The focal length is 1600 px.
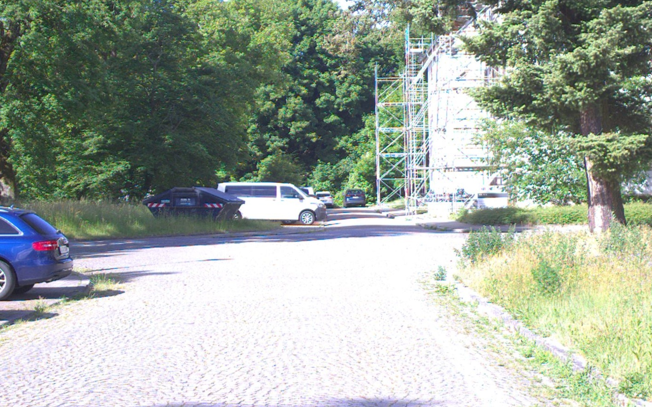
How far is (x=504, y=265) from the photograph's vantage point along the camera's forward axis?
83.3 feet

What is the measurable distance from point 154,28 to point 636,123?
4286cm

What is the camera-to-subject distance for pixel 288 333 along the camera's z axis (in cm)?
1689

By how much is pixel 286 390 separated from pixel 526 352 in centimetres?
422

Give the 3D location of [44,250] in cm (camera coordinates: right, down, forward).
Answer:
(-432, 72, 2449)

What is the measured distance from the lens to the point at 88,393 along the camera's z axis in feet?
38.9

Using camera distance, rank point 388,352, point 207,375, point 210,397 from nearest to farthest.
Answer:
point 210,397, point 207,375, point 388,352

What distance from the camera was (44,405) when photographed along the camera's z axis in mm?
11267

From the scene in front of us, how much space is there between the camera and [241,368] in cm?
1335

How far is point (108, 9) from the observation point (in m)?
73.8

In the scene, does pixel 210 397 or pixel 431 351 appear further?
pixel 431 351

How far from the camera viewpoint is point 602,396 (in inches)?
481

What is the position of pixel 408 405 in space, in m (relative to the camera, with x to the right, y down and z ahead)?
(0.59, 1.43, 11.38)

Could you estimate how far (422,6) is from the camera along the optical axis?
34.6 metres

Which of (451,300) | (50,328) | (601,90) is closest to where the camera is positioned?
(50,328)

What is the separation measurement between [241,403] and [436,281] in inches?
618

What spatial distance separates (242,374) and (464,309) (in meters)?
8.28

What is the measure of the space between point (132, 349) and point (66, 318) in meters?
5.37

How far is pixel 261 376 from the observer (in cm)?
1291

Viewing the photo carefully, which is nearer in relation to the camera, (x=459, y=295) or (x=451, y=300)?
(x=451, y=300)

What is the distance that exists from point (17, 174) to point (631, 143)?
49546 mm

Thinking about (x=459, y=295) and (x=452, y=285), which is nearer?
(x=459, y=295)

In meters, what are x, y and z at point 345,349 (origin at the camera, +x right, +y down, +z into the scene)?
(0.18, 1.38, 15.10)
